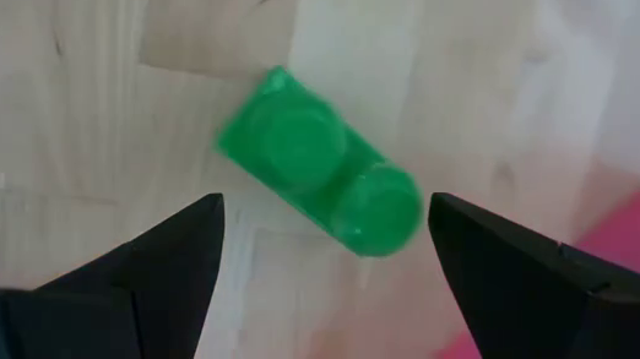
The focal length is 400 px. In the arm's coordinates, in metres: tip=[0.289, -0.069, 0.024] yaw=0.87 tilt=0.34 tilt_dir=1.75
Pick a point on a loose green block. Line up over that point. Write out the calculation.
Loose green block: pixel (316, 183)
Spot straight below the gripper: (326, 207)
Error right in the picture ≈ -0.003 m
Error up in the picture ≈ 0.007 m
Picture right, in the arm's axes = (cos(yaw), sin(yaw)) = (cos(0.87), sin(0.87)) = (0.645, 0.764)
Picture up, in the arm's axes = (-sin(yaw), cos(yaw)) = (-0.764, 0.645)
Move = error right × picture right + error up × picture up = -0.003 × (0.645, 0.764) + 0.007 × (-0.764, 0.645) = (-0.007, 0.002) m
Target = tip + move = (0.289, -0.069) + (-0.007, 0.002) = (0.282, -0.067) m
Distance to move = √((-0.007)² + 0.002²) = 0.007 m
Lined up before moving (within 0.02 m)? 0.007 < 0.02, so yes
